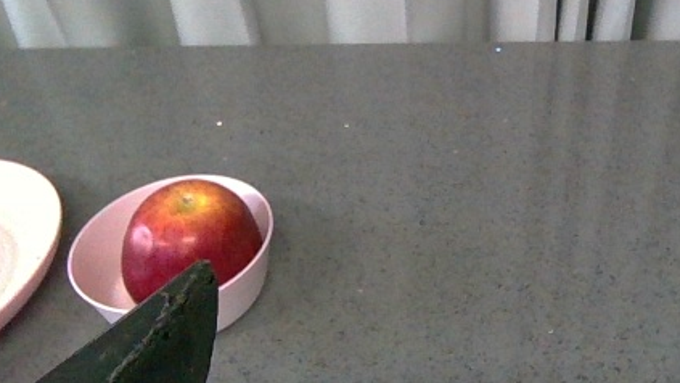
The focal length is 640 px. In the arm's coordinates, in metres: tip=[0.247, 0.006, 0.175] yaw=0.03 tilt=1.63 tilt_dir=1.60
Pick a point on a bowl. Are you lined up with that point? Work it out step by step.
Bowl: at (95, 256)
Where the gripper would land, going straight down: below the image
Offset right in the image: about -0.222 m
Offset up in the image: about 0.241 m
Image right, in the arm's axes = (cos(yaw), sin(yaw)) = (cos(0.03), sin(0.03)) = (1.000, 0.030)
Image up, in the arm's axes = (-sin(yaw), cos(yaw)) = (-0.030, 1.000)
Move = offset right * image right + offset up * image up = -0.222 * (1.000, 0.030) + 0.241 * (-0.030, 1.000) = (-0.229, 0.234) m
Target = tip + move = (0.247, 0.006) + (-0.229, 0.234) = (0.018, 0.240) m
Length of the move = sqrt((-0.229)^2 + 0.234^2) = 0.327 m
Lined up (within 0.02 m)? 0.327 >= 0.02, so no
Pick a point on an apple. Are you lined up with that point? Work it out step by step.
Apple: at (192, 221)
Where the gripper would land, going straight down: below the image
Offset right in the image: about -0.147 m
Offset up in the image: about 0.222 m
Image right, in the arm's axes = (cos(yaw), sin(yaw)) = (cos(0.03), sin(0.03)) = (1.000, 0.030)
Image up, in the arm's axes = (-sin(yaw), cos(yaw)) = (-0.030, 1.000)
Move = offset right * image right + offset up * image up = -0.147 * (1.000, 0.030) + 0.222 * (-0.030, 1.000) = (-0.154, 0.218) m
Target = tip + move = (0.247, 0.006) + (-0.154, 0.218) = (0.093, 0.224) m
Length of the move = sqrt((-0.154)^2 + 0.218^2) = 0.267 m
Lined up (within 0.02 m)? 0.267 >= 0.02, so no
